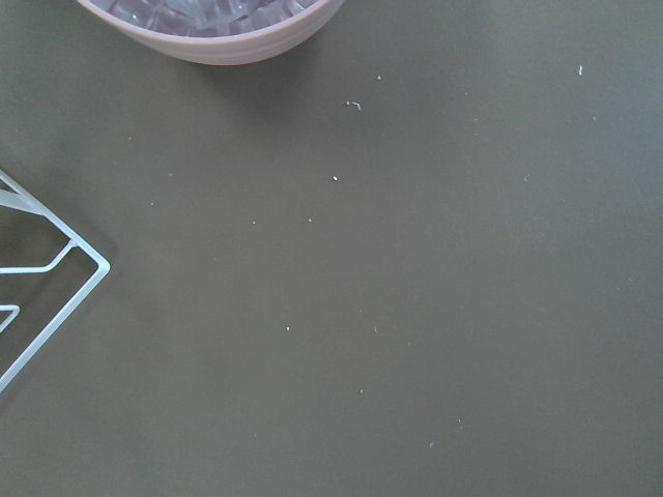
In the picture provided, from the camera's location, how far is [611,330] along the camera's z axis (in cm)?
33.6

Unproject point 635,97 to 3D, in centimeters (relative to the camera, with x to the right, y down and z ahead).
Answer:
(22.0, -11.2, 34.8)

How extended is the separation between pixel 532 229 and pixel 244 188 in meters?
0.204

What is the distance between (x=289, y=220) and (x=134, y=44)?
0.167 meters

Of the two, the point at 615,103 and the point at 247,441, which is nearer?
the point at 247,441

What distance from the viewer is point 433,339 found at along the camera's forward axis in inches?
13.08

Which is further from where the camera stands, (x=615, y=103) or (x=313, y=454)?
(x=615, y=103)

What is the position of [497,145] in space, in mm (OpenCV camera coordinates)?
(118, -75, 343)

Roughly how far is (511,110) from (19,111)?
34.7 centimetres

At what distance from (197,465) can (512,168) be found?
0.298 meters

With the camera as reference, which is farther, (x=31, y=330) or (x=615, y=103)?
(x=615, y=103)

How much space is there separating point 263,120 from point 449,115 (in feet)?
0.432

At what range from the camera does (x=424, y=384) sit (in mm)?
330

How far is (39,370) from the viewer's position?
323 millimetres

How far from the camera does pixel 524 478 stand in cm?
32.7

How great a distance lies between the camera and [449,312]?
33.4cm

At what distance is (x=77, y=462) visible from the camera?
0.319 m

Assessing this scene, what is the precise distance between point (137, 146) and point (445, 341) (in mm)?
253

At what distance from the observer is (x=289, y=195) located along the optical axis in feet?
1.103

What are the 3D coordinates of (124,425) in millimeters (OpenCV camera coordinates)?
(-139, 116, 322)

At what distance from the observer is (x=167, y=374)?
0.325 meters
